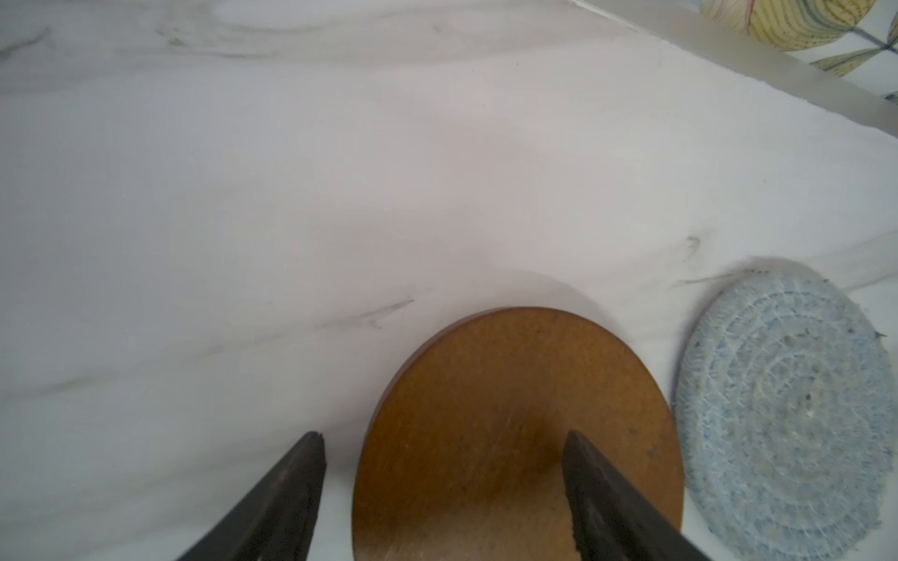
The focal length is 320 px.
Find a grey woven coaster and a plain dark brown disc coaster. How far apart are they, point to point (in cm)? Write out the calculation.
Grey woven coaster: at (787, 413), depth ≈ 11.7 cm
Plain dark brown disc coaster: at (525, 375), depth ≈ 9.4 cm
Offset in the image plane ≈ 10.5 cm
Depth offset = 11.7 - 9.4 = 2.3 cm
Straight-line distance = √(offset in the image plane² + depth offset²) = √(10.5² + 2.3²) = 10.7 cm
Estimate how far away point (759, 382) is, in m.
0.116
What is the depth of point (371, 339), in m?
0.100
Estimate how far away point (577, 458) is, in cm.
8.7
